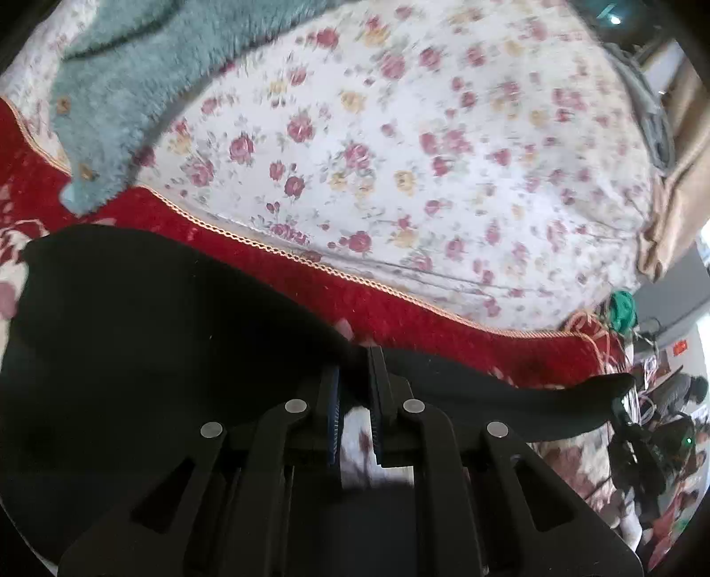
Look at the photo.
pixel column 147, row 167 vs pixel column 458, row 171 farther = pixel column 458, row 171
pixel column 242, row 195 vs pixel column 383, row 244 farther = pixel column 383, row 244
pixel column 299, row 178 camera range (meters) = 0.25
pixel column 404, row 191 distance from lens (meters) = 0.27
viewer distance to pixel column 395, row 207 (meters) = 0.28
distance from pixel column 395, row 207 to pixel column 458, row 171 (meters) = 0.09
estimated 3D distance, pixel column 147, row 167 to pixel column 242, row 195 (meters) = 0.12
